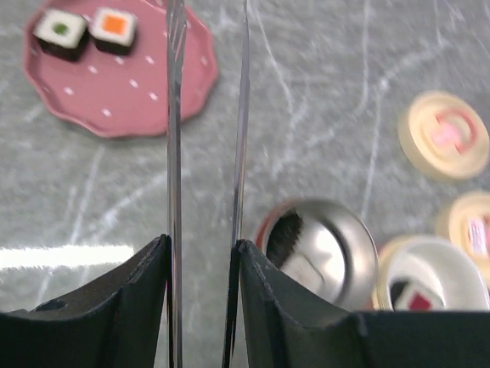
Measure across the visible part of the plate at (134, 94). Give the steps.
True span: about 14.0 cm
Edge pixels: (23, 68), (166, 68)
Span in pixels = 166 - 23 = 143 px
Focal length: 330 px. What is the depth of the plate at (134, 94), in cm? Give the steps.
Depth = focal length * true span / span in pixels = 330 * 14.0 / 143 = 32.3 cm
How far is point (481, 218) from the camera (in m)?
0.378
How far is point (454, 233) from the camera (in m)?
0.369
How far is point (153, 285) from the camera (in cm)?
11.5
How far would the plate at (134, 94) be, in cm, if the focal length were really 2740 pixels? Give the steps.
Depth = focal length * true span / span in pixels = 2740 * 14.0 / 143 = 268.3 cm
